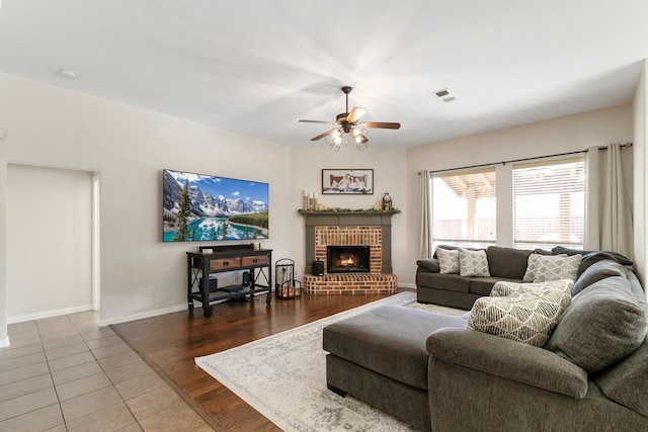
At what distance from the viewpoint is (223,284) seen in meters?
4.95

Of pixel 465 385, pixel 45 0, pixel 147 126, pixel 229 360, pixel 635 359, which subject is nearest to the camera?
pixel 635 359

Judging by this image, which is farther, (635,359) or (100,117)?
(100,117)

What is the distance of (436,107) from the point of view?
4.15 metres

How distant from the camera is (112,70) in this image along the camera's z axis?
3.09 metres

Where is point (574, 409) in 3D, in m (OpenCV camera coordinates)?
(1.02, 0.78, 1.28)

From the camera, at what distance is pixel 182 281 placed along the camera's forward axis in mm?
4527

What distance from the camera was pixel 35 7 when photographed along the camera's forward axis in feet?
7.25

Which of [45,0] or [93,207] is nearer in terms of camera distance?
[45,0]

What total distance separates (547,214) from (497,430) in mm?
4234

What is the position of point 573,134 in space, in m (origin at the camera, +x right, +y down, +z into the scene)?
(3.50, -1.15, 4.43)

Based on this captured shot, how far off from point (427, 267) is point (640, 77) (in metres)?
3.21

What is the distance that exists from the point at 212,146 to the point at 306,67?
246 centimetres

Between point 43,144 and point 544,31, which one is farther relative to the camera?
point 43,144

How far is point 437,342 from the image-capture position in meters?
1.66

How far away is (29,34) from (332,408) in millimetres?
3655

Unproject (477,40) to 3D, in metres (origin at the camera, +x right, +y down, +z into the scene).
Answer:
(1.27, -1.45, 2.61)

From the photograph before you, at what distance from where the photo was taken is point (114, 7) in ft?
7.24

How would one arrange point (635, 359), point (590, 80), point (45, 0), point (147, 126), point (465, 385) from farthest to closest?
point (147, 126) → point (590, 80) → point (45, 0) → point (465, 385) → point (635, 359)

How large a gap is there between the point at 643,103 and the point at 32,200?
278 inches

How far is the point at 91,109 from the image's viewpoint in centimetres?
373

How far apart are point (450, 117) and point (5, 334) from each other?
5806 millimetres

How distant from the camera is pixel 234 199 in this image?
16.6ft
